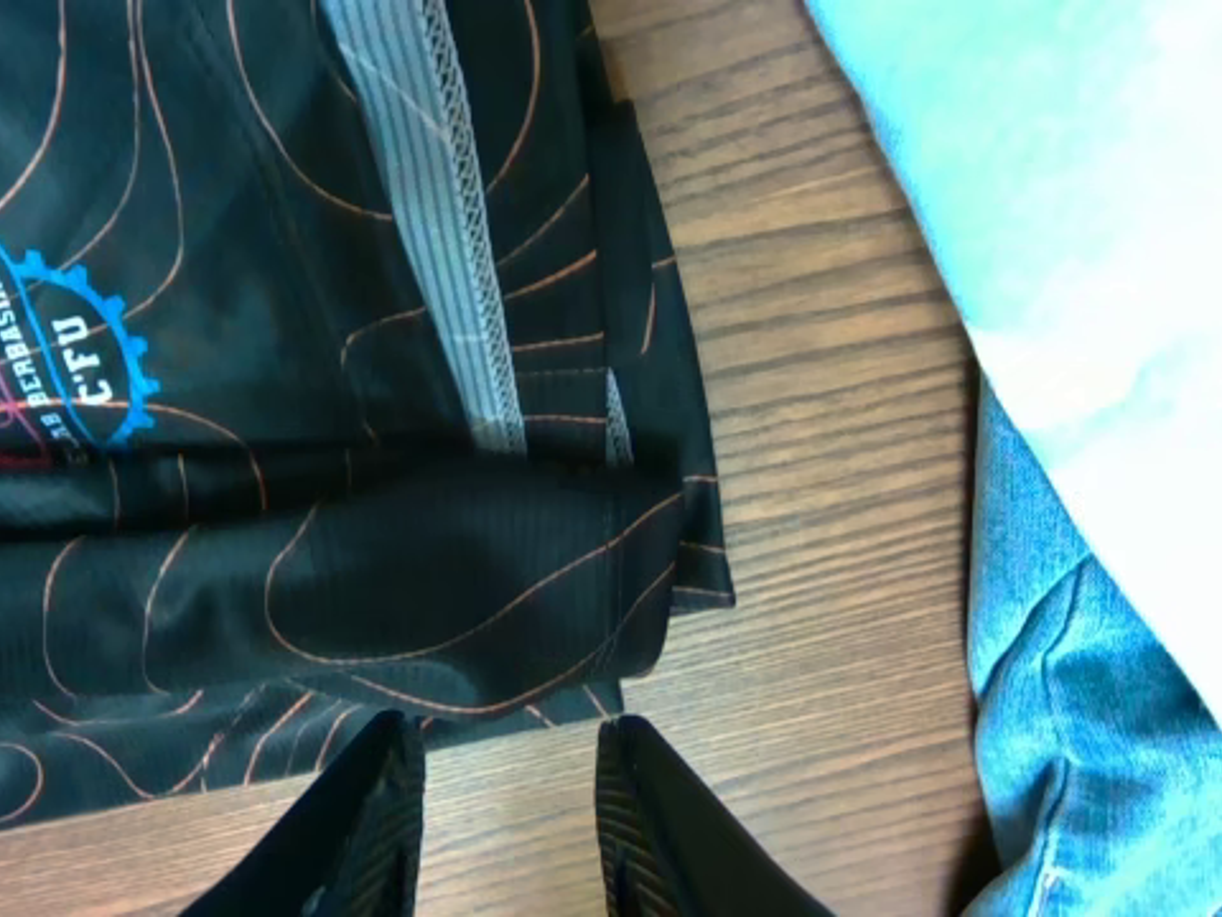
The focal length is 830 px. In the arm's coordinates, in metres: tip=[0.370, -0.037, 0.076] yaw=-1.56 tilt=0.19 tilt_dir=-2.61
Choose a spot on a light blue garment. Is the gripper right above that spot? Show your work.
Light blue garment: at (1139, 831)
Where the gripper would land: (475, 457)
Error right in the image: about 0.159 m
Error up in the image: about -0.106 m
Image right, in the arm's axes = (cos(yaw), sin(yaw)) = (cos(-1.56), sin(-1.56)) = (0.011, -1.000)
Image up, in the arm's axes = (-sin(yaw), cos(yaw)) = (1.000, 0.011)
Move = error right * image right + error up * image up = 0.159 * (0.011, -1.000) + (-0.106) * (1.000, 0.011) = (-0.104, -0.160) m
New position = tip + move = (0.370, -0.037) + (-0.104, -0.160) = (0.266, -0.197) m
Length of the move = sqrt((-0.104)^2 + (-0.160)^2) = 0.191 m
Lined up (within 0.02 m)? 0.191 >= 0.02, so no
